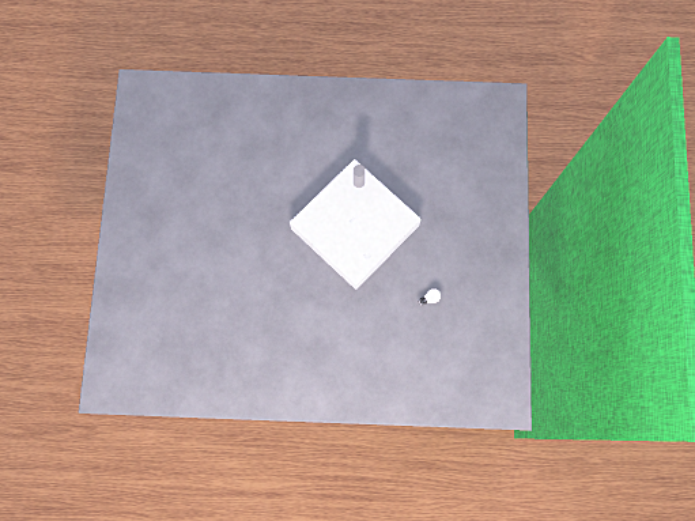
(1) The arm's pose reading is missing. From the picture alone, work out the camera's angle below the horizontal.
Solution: Approx. 74°.
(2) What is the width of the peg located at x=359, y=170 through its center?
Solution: Approx. 2 cm.
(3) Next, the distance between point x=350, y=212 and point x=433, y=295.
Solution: Approx. 20 cm.
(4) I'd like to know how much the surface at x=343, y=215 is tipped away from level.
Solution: Approx. 1°.
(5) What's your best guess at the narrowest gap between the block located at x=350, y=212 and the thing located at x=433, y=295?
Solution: Approx. 9 cm.
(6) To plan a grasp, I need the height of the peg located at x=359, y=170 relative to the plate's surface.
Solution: Approx. 5 cm.
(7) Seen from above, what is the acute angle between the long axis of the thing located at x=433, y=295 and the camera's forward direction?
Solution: Approx. 66°.
